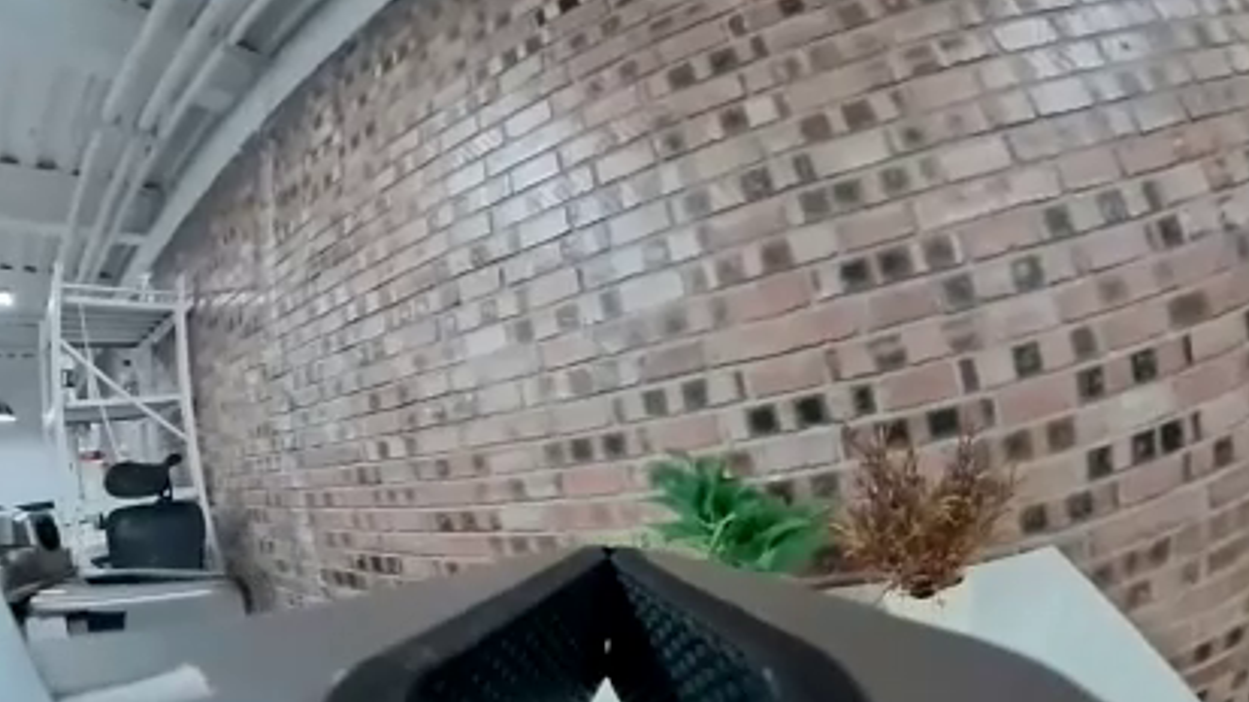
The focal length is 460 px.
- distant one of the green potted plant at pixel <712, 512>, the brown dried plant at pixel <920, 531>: the green potted plant
